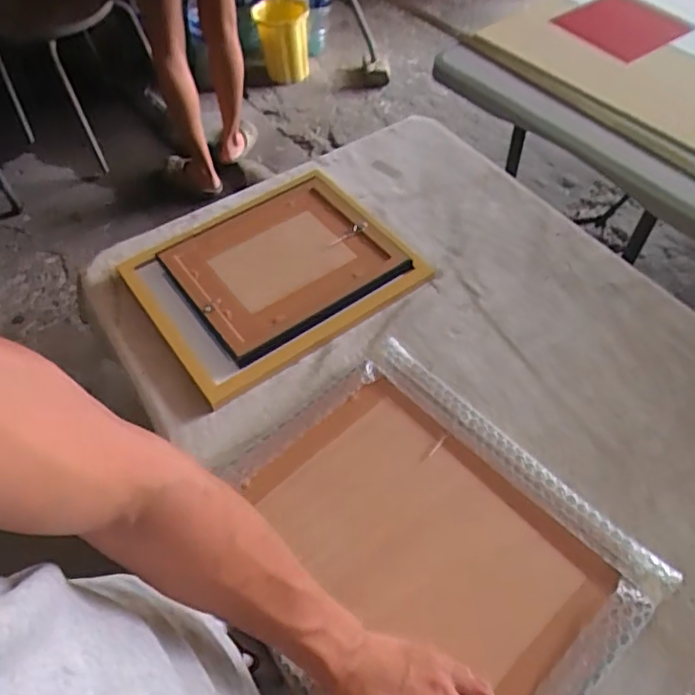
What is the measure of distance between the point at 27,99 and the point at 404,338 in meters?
2.206

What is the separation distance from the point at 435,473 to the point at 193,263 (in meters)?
0.419

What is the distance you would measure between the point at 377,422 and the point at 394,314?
162mm

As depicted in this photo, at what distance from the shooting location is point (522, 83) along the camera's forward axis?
0.877m

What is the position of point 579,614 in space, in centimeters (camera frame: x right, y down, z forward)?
(19.8, 22.8, 49.8)

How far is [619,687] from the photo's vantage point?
18.79 inches

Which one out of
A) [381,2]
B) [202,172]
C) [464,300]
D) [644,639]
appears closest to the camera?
[644,639]

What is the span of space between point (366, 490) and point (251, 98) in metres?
2.186

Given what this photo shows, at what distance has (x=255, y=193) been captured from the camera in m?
0.860

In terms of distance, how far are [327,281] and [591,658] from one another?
1.579ft

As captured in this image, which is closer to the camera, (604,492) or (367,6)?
(604,492)

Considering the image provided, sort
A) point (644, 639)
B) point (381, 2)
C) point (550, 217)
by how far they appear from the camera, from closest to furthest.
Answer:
1. point (644, 639)
2. point (550, 217)
3. point (381, 2)

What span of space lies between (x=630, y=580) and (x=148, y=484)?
0.429 metres

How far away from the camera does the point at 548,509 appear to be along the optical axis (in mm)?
550

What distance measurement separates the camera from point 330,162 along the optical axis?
0.917m

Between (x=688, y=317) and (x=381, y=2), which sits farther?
(x=381, y=2)

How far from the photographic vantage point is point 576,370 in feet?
2.190

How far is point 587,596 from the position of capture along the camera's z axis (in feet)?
1.657

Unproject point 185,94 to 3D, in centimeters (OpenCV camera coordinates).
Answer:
(-52.0, -81.3, 187.0)

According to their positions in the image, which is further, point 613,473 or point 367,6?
point 367,6

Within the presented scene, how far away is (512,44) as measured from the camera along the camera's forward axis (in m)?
1.147

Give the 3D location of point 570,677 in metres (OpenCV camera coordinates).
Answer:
(0.181, 0.268, 0.472)

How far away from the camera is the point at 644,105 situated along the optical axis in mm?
1154
